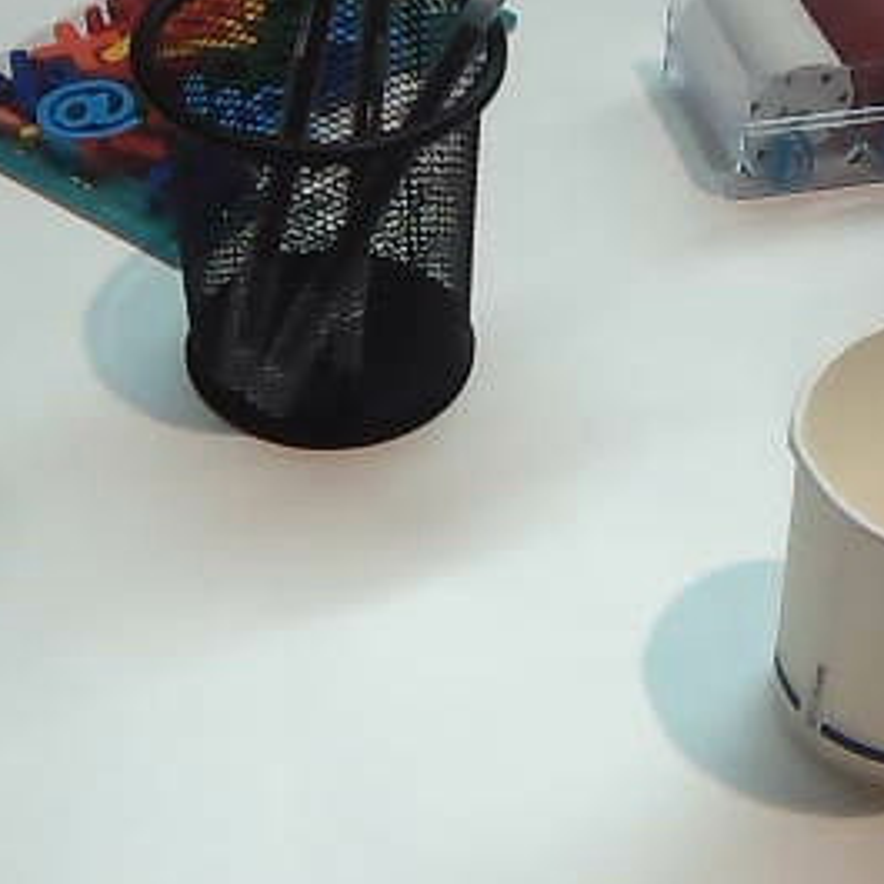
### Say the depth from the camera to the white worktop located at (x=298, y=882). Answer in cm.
Roughly 33.0 centimetres.

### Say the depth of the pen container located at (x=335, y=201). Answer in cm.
Roughly 35.0 centimetres.

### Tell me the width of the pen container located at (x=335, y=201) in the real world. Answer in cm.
About 7.5 centimetres, judging by the image.

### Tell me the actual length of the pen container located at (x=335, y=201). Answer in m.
0.106 metres end to end.

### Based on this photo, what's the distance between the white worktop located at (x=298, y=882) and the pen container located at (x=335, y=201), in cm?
~15.5 centimetres

